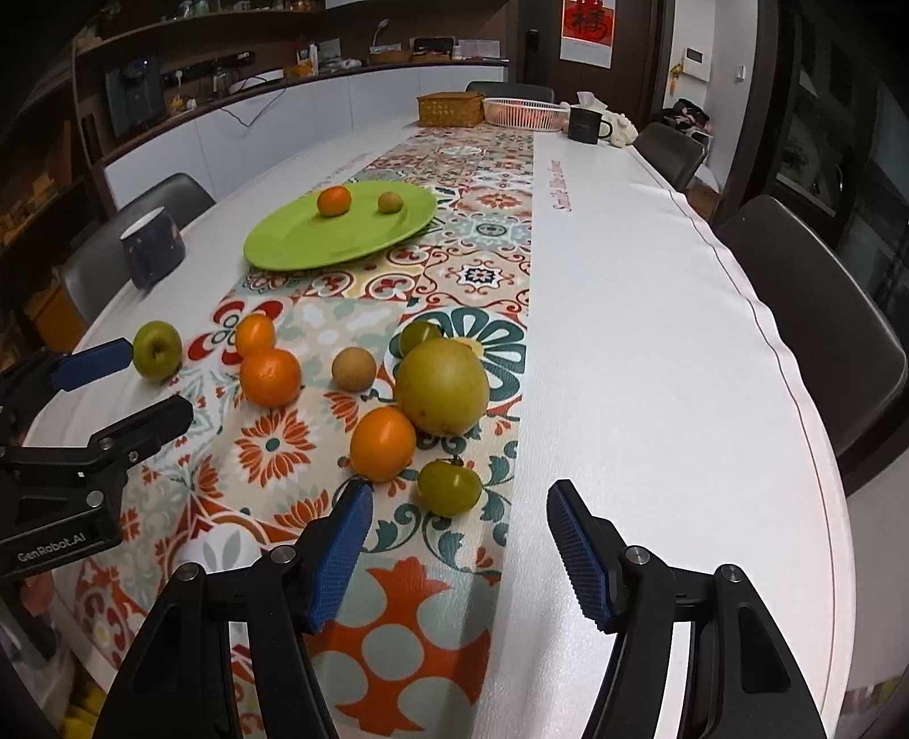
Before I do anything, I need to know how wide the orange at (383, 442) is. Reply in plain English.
Width-wise, the orange at (383, 442) comes in at 3.6 cm.
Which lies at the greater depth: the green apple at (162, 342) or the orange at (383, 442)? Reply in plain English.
Of the two, the green apple at (162, 342) and the orange at (383, 442), the farther is the green apple.
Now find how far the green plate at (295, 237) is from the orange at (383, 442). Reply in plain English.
The estimated distance from the green plate at (295, 237) to the orange at (383, 442) is 30.8 cm.
